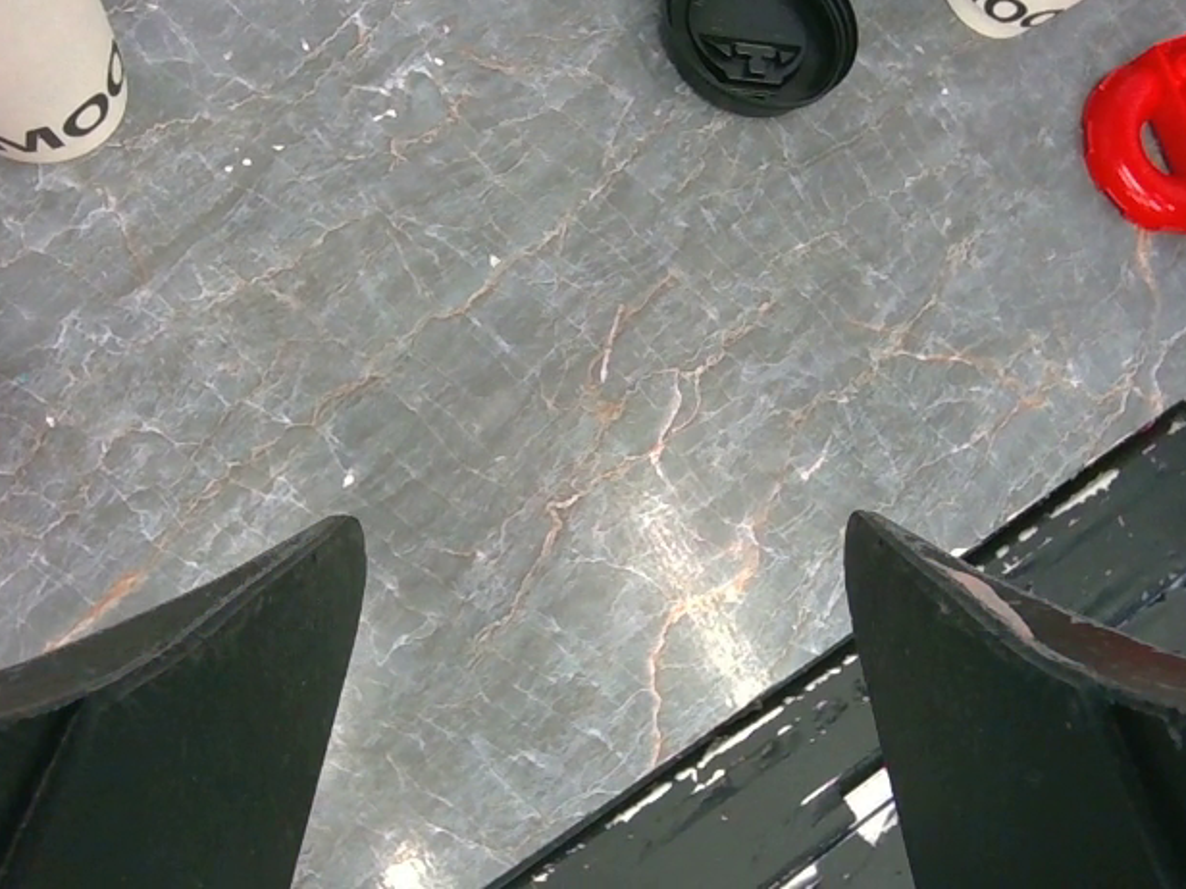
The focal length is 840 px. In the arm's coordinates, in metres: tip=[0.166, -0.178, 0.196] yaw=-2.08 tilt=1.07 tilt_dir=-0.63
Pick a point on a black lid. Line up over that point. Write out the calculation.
Black lid: at (759, 33)
Where the gripper would land: (500, 556)
Offset right in the image ~ 0.114 m
Offset up in the image ~ 0.239 m
Image right, in the arm's axes = (cos(yaw), sin(yaw)) = (cos(-2.08), sin(-2.08)) = (-0.487, -0.873)
Image up, in the arm's axes = (-sin(yaw), cos(yaw)) = (0.873, -0.487)
Move = offset right * image right + offset up * image up = 0.114 * (-0.487, -0.873) + 0.239 * (0.873, -0.487) = (0.153, -0.216) m
Target = tip + move = (0.166, -0.178) + (0.153, -0.216) = (0.319, -0.394) m
Length of the move = sqrt(0.153**2 + (-0.216)**2) = 0.265 m
Lined up already (within 0.02 m)? 0.265 >= 0.02, so no
